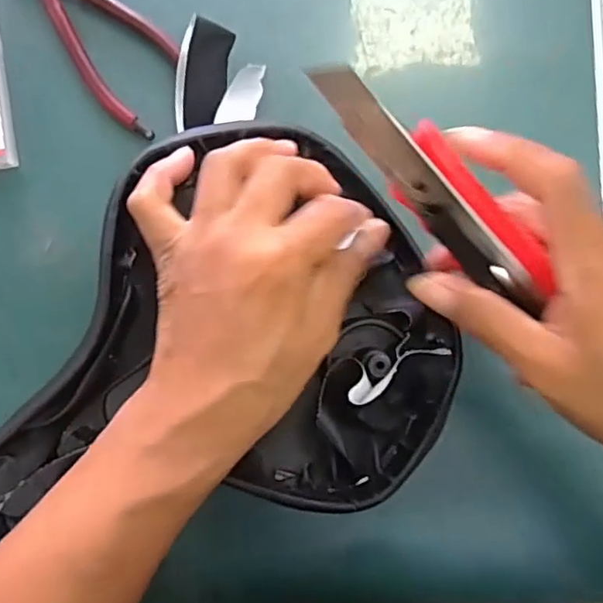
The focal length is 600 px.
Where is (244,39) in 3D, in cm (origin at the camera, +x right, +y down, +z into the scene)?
(-3.8, -16.0, 35.1)

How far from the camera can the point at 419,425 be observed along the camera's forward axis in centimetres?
28.1

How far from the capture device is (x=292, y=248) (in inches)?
8.80

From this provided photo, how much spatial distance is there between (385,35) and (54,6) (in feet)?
0.631

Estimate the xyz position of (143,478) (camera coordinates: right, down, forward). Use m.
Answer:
(-0.060, 0.064, 0.219)

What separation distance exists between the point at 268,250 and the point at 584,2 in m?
0.279

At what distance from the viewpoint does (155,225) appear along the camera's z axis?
25.0 cm

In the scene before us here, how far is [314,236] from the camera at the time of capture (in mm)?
230

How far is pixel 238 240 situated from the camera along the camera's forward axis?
0.222m

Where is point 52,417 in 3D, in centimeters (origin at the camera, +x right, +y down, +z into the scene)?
(-11.7, 5.2, 26.9)

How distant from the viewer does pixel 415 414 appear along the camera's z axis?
0.925ft

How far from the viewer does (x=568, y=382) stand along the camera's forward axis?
0.747 feet

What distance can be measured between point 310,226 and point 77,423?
0.151m

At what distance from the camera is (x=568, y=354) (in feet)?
0.737

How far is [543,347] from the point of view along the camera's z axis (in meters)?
0.229

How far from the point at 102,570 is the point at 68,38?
271 mm
